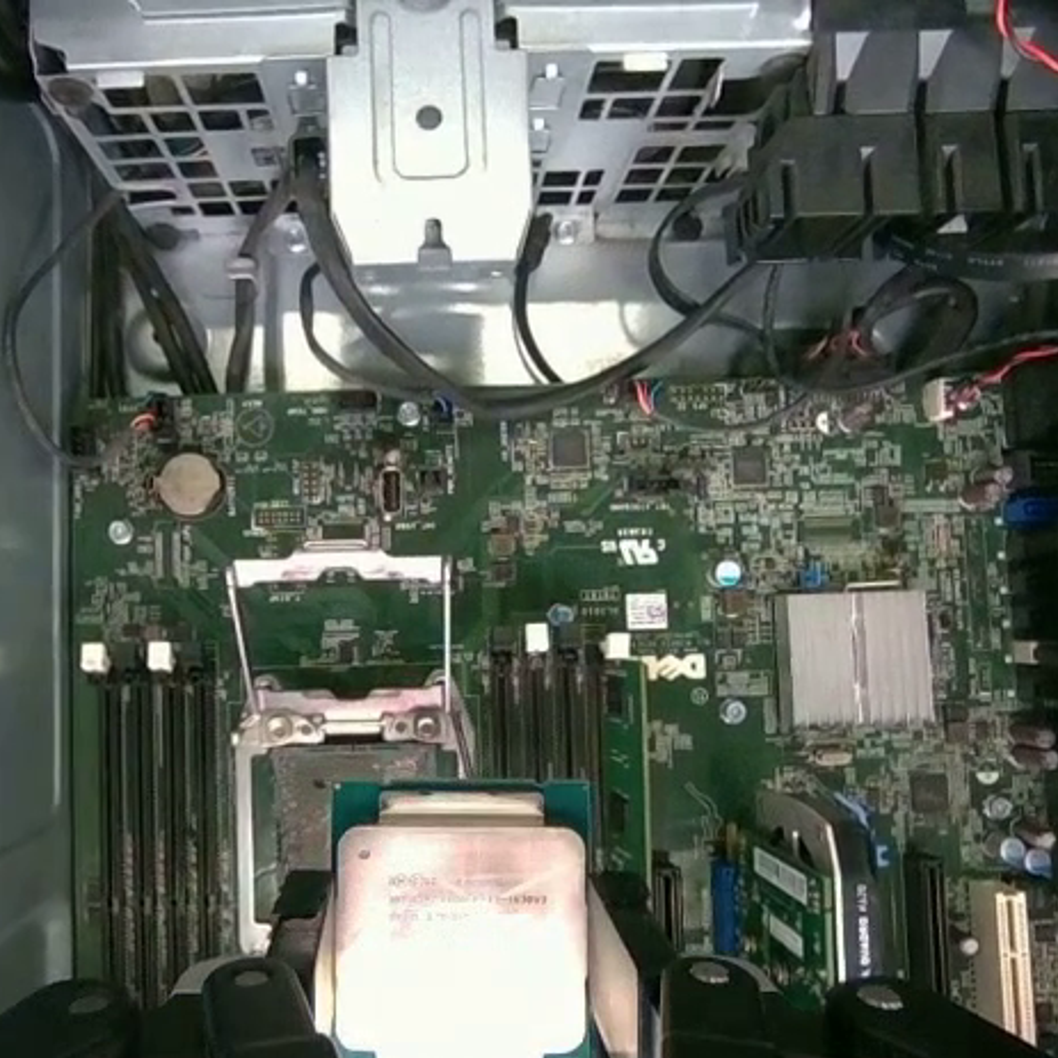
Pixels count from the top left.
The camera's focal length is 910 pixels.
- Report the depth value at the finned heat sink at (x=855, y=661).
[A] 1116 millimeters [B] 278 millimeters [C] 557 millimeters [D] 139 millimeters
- B
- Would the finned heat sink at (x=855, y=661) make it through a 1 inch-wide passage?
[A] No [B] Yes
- A
